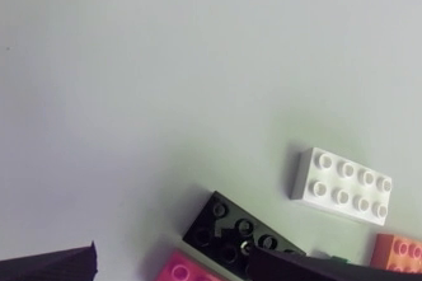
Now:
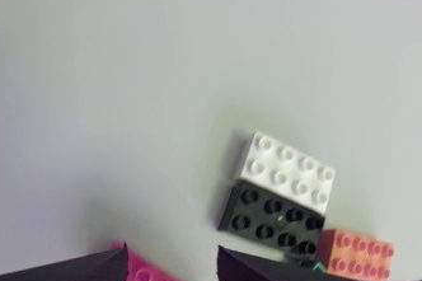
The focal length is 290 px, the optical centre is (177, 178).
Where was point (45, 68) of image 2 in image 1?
[85, 58]
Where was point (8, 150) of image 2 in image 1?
[49, 151]
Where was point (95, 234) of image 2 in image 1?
[151, 242]
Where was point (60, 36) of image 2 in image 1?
[100, 22]
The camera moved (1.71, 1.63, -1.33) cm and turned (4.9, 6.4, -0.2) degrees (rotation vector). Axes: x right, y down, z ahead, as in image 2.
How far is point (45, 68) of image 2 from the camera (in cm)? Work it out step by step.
Match in image 1: (85, 58)
Lens distortion: too large to triangulate
Estimated depth ≈ 18.9 cm
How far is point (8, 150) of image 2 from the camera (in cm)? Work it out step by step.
Match in image 1: (49, 151)
Lens distortion: too large to triangulate
Estimated depth ≈ 17.5 cm
